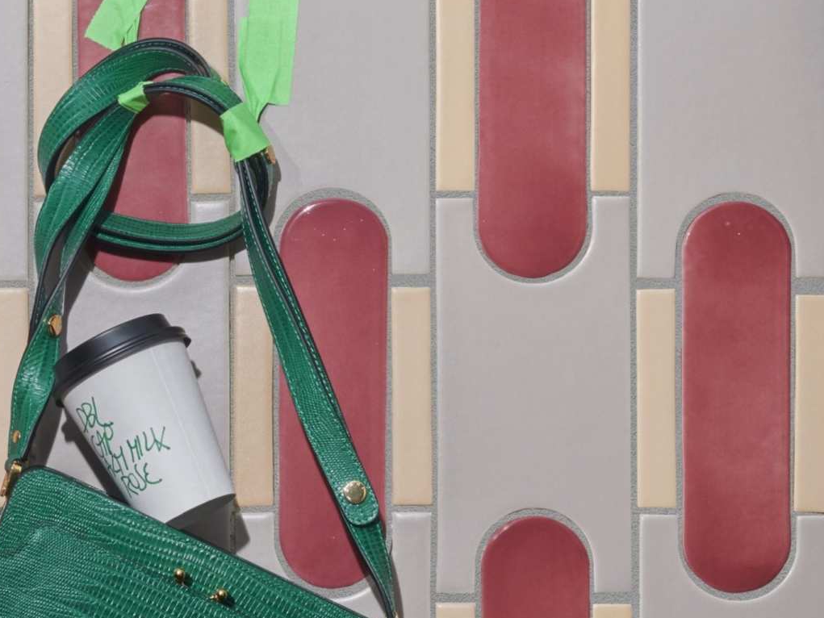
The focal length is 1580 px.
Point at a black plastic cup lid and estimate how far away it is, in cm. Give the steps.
Location: (114, 348)
Opposite edges: (56, 375), (177, 325)
Span in the image = sqrt((177 - 56)^2 + (375 - 325)^2) = 131 px
Real span ≈ 7.7 cm
Distance = focal length * real span / span in the image = 1580 * 7.7 / 131 = 92.9 cm
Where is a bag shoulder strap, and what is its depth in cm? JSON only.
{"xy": [83, 218], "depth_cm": 97.2}
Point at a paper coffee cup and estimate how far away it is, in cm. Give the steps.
Location: (144, 417)
Opposite edges: (101, 331), (192, 511)
Span in the image = sqrt((192 - 101)^2 + (511 - 331)^2) = 202 px
Real span ≈ 11.9 cm
Distance = focal length * real span / span in the image = 1580 * 11.9 / 202 = 93.1 cm
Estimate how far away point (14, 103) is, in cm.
98.8
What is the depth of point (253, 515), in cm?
99.5
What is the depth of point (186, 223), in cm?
98.7
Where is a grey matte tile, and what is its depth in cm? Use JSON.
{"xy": [355, 68], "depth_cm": 98.9}
